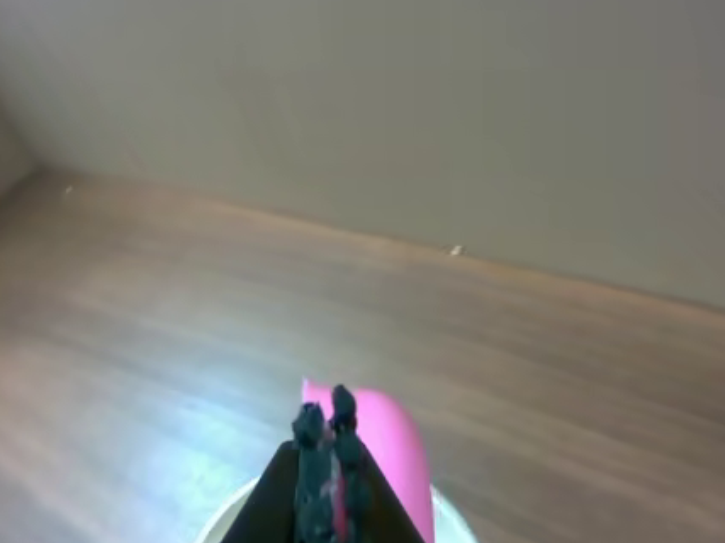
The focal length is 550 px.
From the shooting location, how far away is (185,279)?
0.610 metres

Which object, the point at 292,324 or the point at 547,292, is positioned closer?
the point at 547,292

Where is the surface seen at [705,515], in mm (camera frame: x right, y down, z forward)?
(217, 155, 364)

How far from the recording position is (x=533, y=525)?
14.87 inches

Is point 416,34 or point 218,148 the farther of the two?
point 218,148

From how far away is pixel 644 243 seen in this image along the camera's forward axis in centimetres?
44.6

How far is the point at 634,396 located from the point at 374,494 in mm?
410

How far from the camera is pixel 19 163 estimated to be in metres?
0.834

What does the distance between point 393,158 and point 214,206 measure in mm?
288

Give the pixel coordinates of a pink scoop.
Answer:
(381, 450)

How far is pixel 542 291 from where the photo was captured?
0.503m

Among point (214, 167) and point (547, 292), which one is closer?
point (547, 292)

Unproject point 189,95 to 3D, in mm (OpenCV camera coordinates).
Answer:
(-182, -184, 563)

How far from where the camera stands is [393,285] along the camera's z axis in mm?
542

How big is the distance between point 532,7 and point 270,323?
35.1cm

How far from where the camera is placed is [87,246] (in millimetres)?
691

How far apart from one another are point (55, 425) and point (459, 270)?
1.368 feet

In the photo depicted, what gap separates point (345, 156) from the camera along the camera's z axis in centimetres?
52.6
